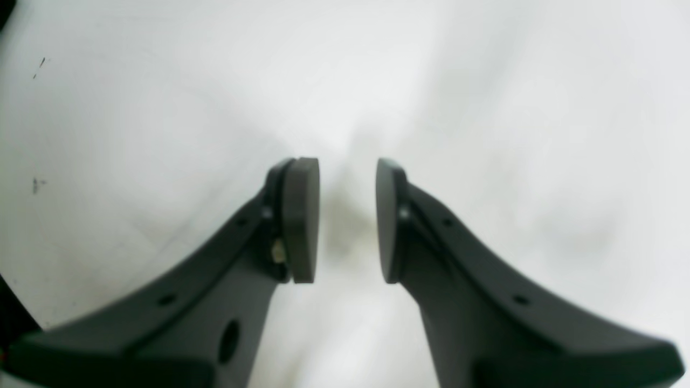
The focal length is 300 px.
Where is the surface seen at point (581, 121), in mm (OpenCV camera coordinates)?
(128, -40, 159)

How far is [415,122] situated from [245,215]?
0.425 feet

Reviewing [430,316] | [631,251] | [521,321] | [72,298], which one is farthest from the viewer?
[72,298]

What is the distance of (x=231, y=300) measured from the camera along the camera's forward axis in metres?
0.07

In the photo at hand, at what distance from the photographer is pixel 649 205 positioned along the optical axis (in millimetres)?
146

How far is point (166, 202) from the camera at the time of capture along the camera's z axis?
213 mm

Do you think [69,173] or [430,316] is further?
[69,173]

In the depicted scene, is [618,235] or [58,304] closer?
[618,235]

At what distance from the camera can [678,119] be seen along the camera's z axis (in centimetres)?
15.0

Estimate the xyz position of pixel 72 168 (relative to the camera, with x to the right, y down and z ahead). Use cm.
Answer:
(-22.4, -2.1, 24.0)

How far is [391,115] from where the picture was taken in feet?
0.61

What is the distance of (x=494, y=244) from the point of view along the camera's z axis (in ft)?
0.53

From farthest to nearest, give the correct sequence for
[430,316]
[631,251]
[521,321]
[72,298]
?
[72,298]
[631,251]
[430,316]
[521,321]

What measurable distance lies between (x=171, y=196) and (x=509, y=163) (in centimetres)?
22.3

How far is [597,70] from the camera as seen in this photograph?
16.2cm

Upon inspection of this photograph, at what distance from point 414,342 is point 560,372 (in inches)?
5.44

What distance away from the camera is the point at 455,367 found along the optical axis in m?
0.07

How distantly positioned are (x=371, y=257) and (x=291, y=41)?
6.26 inches

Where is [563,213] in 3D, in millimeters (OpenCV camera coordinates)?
(115, 10, 155)

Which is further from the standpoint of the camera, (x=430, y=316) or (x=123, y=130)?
(x=123, y=130)

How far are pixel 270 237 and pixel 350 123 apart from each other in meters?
0.12

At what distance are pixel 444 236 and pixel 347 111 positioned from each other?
136mm

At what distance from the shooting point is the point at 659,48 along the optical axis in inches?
6.20
